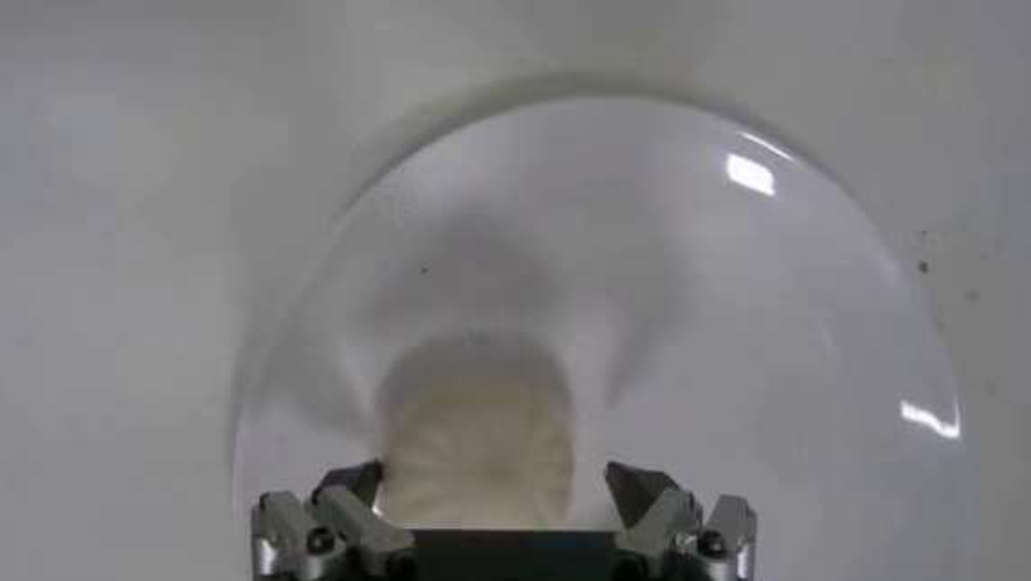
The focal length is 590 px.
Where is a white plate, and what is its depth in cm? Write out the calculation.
Pixel: (608, 230)
Edges: (313, 263), (966, 455)
Span in pixels = √((966 − 313)² + (455 − 263)²) = 681 px
Real span ≈ 31.9 cm
Depth = focal length × real span / span in pixels = 590 × 31.9 / 681 = 27.6 cm
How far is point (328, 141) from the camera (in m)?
0.253
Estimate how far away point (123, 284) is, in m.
0.241
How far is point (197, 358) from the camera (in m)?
0.244
